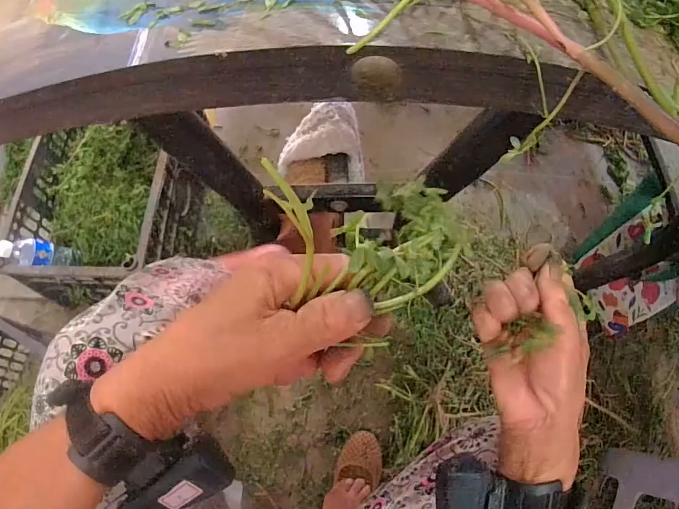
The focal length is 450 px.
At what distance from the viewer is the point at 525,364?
0.850 feet

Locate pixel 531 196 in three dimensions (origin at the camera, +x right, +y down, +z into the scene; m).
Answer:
(0.513, -0.160, 1.093)

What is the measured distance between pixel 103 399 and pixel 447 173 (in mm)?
422

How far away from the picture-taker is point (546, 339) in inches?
9.80

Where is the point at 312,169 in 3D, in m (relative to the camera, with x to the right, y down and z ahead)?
(-0.035, -0.116, 0.600)

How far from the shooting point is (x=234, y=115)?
3.754ft

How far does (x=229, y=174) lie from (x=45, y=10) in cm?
25.5

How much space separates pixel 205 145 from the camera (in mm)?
426

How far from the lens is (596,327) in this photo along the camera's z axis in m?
0.930

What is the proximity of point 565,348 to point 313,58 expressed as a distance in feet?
0.725

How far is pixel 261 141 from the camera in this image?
1.147 meters

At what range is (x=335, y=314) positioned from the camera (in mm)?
206

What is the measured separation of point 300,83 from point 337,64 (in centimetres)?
2.7

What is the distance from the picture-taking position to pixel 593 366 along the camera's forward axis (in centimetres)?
89.5

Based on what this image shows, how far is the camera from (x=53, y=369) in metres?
0.219

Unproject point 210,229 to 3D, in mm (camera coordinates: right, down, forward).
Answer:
(-290, -60, 980)
